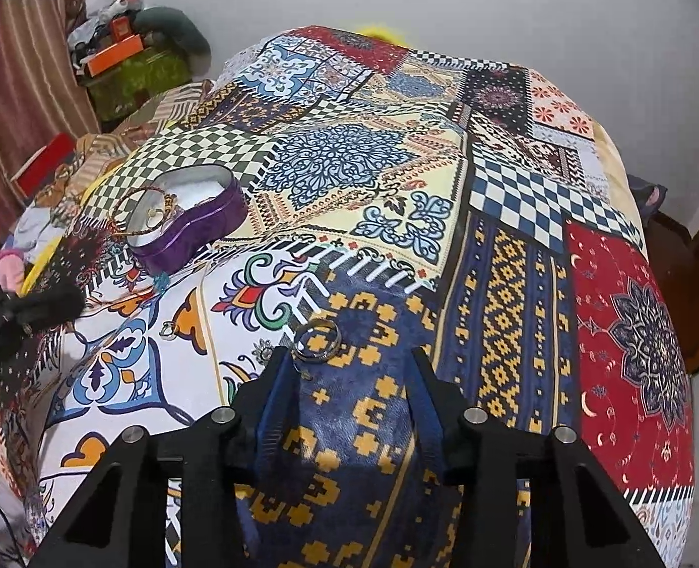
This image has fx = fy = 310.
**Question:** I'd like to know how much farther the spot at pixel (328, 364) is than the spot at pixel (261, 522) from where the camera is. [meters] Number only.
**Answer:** 0.046

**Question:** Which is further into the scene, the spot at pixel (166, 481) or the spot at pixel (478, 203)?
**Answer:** spot at pixel (478, 203)

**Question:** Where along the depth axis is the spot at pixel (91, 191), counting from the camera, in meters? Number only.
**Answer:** 0.353

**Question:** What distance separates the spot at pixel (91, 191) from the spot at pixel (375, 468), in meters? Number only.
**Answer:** 0.535

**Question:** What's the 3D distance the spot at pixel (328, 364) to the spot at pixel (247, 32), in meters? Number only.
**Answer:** 1.651

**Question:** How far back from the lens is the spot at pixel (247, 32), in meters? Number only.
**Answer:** 1.083

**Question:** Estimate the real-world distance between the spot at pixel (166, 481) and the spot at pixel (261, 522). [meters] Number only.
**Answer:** 0.044

